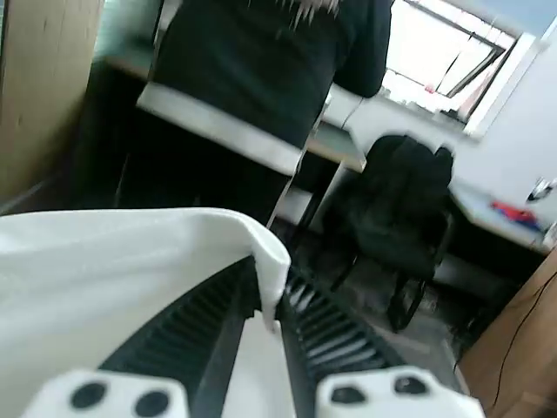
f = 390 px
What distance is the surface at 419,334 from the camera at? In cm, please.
Approximately 221.1 centimeters.

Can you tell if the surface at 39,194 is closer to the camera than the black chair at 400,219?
Yes.

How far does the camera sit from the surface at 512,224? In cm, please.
Approximately 218.2 centimeters.

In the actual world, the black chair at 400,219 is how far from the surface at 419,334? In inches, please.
Approximately 26.2 inches.

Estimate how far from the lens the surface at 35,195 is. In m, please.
Approximately 1.671 meters.

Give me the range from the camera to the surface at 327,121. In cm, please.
Approximately 243.5 centimeters.

